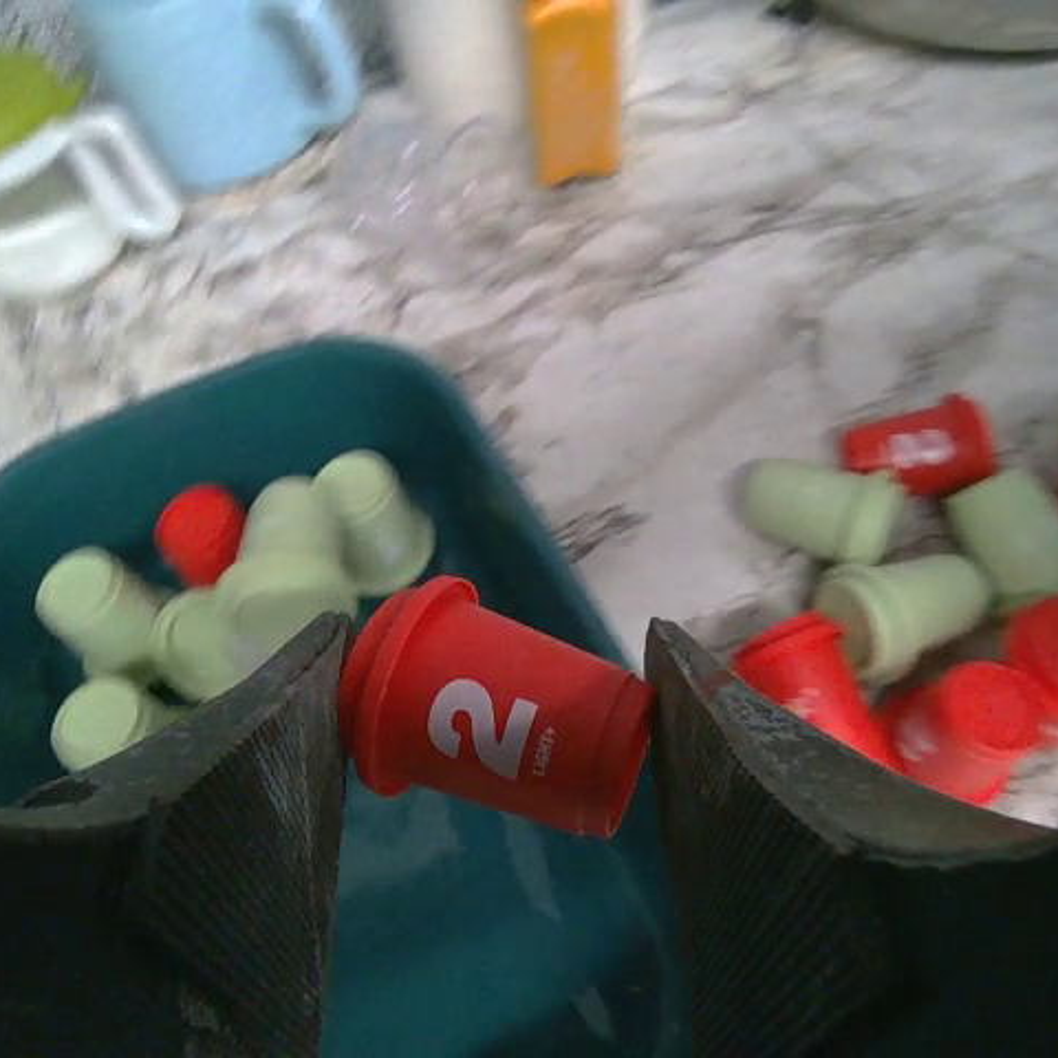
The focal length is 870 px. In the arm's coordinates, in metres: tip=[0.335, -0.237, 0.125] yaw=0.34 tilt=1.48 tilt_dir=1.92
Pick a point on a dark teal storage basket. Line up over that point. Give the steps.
Dark teal storage basket: at (494, 935)
Where the gripper would land: (479, 635)
Gap right in the picture ≈ -0.009 m
Gap up in the picture ≈ -0.029 m
Picture right, in the arm's axes = (cos(yaw), sin(yaw)) = (cos(0.34), sin(0.34)) = (0.943, 0.333)
Picture up, in the arm's axes = (-sin(yaw), cos(yaw)) = (-0.333, 0.943)
Move = gap right · picture right + gap up · picture up = -0.009 · (0.943, 0.333) + (-0.029) · (-0.333, 0.943) = (0.001, -0.030) m
Target = tip + move = (0.335, -0.237) + (0.001, -0.030) = (0.336, -0.267) m
Distance to move = √(0.001² + (-0.030)²) = 0.030 m
Lined up to begin with (within 0.02 m)? 0.030 ≥ 0.02, so no
